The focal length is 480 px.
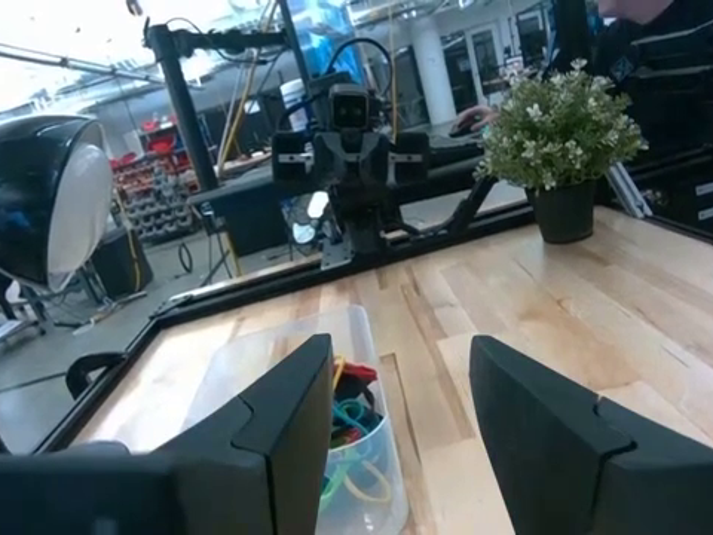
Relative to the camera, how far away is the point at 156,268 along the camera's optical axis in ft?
11.26

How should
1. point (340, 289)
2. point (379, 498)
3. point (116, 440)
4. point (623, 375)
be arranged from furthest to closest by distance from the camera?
1. point (340, 289)
2. point (116, 440)
3. point (623, 375)
4. point (379, 498)

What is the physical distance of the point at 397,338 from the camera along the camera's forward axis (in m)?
0.40

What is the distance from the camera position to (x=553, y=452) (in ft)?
0.23

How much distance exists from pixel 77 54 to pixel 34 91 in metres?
0.43

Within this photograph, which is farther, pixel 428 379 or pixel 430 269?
pixel 430 269

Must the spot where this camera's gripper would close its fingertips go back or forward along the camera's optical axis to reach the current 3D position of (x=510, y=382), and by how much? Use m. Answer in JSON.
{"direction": "back", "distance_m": 0.026}

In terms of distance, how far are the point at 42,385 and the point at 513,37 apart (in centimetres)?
320.6

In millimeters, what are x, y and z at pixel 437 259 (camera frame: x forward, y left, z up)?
(517, -87, 9)

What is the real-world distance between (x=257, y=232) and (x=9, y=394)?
2.30 m

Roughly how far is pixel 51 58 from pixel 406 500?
423.9cm

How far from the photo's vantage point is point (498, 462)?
3.48 inches

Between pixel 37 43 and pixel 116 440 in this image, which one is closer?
pixel 116 440

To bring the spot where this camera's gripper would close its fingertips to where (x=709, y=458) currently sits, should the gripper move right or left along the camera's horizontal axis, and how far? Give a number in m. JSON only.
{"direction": "right", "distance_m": 0.032}

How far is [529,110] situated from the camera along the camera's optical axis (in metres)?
0.51

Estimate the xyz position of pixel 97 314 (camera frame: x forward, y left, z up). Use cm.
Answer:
(302.1, 163.3, -29.5)

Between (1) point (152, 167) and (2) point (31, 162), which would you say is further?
(1) point (152, 167)

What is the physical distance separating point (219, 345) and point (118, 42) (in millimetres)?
3792

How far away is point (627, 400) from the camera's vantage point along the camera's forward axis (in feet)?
0.92

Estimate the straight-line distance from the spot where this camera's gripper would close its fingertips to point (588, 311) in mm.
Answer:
306

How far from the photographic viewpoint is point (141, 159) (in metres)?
3.38

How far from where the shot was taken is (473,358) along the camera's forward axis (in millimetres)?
102

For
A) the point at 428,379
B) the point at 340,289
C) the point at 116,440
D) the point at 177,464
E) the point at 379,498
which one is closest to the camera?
the point at 177,464

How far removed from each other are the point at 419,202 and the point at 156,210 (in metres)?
3.20

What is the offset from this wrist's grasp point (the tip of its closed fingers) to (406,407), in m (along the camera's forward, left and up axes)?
(0.217, -0.023, -0.075)

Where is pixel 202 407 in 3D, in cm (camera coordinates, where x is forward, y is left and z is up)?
(39.0, 12.5, -11.4)

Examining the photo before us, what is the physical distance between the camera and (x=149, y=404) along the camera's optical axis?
417 millimetres
